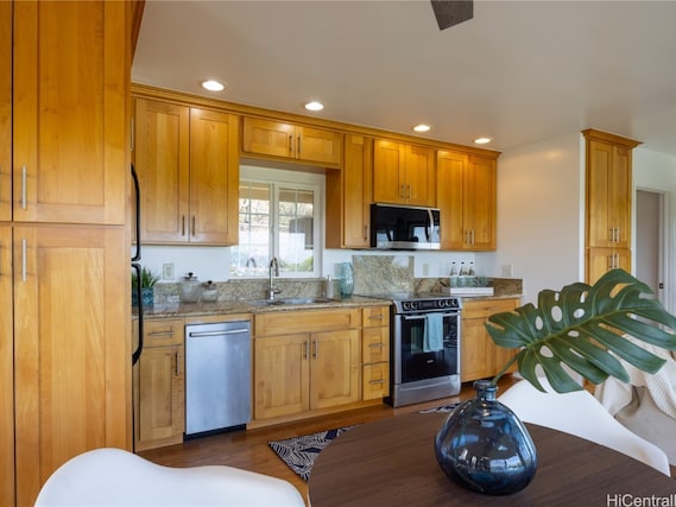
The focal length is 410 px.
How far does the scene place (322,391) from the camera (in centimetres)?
319

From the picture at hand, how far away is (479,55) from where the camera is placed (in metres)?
2.41

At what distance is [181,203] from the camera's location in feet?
9.66

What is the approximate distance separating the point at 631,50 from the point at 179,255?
3.25 metres

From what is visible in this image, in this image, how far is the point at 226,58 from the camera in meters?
2.41

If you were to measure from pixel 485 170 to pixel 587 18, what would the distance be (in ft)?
8.40

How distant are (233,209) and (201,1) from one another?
1.51m

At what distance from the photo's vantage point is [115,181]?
1.67m

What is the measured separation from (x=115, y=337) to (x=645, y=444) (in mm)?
1974

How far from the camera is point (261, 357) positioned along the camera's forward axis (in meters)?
2.94

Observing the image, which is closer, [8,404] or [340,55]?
[8,404]

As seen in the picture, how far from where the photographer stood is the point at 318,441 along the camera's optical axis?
9.10 ft

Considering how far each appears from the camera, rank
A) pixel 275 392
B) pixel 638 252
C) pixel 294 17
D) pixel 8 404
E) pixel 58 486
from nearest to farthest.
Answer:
1. pixel 58 486
2. pixel 8 404
3. pixel 294 17
4. pixel 275 392
5. pixel 638 252

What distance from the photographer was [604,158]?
13.1 feet

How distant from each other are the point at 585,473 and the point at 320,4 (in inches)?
80.2

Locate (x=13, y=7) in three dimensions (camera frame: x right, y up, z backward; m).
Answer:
(-1.23, 0.93, -1.51)

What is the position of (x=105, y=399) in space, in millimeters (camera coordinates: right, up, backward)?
(-967, -606, -1662)

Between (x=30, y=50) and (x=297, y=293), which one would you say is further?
(x=297, y=293)

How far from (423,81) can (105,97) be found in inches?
77.5

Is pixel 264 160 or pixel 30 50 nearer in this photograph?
pixel 30 50

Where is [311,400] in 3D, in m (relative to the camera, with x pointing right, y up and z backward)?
(-0.20, -1.14, -3.14)

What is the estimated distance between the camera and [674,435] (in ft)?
6.91

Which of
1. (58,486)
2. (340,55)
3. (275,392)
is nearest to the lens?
(58,486)
